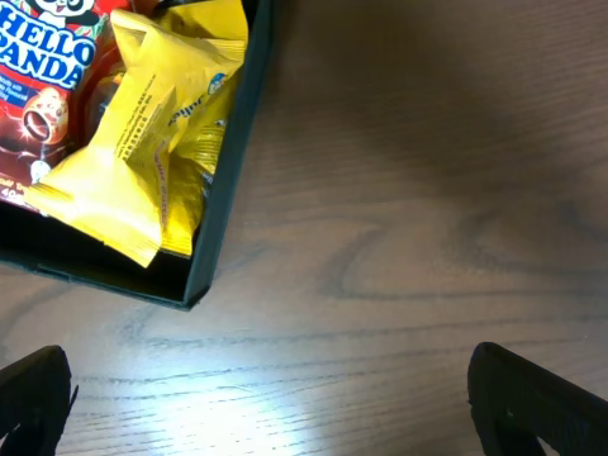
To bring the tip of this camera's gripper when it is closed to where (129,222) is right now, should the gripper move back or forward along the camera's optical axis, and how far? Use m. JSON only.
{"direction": "forward", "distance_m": 0.092}

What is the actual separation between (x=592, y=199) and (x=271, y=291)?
234 millimetres

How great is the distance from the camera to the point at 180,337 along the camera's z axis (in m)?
0.27

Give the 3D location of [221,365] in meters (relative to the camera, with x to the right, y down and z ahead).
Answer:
(-0.057, 0.094, 0.277)

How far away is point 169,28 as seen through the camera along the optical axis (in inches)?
7.89

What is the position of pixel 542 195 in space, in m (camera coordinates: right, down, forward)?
(0.166, -0.023, 0.304)

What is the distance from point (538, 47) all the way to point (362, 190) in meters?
0.16

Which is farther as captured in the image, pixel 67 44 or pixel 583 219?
pixel 583 219

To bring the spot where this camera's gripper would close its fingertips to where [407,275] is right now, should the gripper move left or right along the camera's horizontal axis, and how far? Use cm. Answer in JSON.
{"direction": "right", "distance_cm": 8.0}

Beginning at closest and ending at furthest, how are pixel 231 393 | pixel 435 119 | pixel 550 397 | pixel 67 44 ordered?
pixel 550 397 < pixel 67 44 < pixel 231 393 < pixel 435 119

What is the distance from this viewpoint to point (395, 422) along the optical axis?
0.949 feet

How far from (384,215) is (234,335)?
0.13 meters

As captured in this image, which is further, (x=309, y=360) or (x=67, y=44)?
(x=309, y=360)

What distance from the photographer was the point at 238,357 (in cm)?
27.9

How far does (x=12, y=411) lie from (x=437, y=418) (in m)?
0.28

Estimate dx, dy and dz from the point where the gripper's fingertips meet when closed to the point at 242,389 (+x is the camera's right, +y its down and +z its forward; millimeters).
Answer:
(-33, 76, 184)

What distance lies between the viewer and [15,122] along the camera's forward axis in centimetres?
18.3

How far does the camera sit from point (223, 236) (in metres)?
0.27

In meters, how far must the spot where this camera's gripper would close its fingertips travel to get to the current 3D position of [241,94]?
0.16

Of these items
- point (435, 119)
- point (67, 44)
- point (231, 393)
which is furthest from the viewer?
point (435, 119)

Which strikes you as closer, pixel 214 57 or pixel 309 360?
pixel 214 57

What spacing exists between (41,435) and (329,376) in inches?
8.83

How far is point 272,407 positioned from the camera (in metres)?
0.28

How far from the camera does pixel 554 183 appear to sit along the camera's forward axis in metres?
0.31

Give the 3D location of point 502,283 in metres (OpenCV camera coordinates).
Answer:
(0.136, 0.038, 0.299)

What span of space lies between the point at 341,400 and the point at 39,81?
26.3 centimetres

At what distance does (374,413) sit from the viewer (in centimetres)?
28.8
